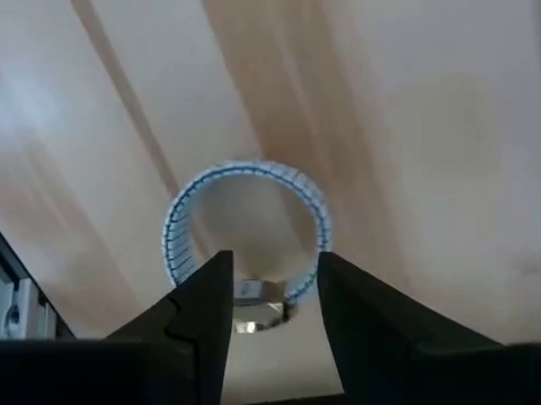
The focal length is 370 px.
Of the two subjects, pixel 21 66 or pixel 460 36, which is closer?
pixel 460 36

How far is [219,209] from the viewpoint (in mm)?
153

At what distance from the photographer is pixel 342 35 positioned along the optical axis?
4.66 inches

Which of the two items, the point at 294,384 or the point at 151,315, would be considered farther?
the point at 294,384

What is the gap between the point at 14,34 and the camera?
0.134 metres

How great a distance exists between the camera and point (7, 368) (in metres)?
0.034

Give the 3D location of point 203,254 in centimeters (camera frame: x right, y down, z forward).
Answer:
(-3.0, 2.4, 16.4)

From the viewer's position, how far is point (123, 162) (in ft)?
0.493

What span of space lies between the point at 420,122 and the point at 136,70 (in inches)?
4.02

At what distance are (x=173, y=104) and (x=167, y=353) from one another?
0.111 meters

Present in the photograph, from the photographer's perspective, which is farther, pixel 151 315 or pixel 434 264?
pixel 434 264

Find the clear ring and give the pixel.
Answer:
(244,234)

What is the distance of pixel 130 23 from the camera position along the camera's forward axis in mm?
126

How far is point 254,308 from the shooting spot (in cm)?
14.0

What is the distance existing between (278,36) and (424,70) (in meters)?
0.047

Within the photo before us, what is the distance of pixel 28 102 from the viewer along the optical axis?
145 mm

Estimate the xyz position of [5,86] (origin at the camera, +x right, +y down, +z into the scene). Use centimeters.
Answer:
(-11.0, -4.9, 14.4)

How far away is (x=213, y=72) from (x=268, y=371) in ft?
0.485
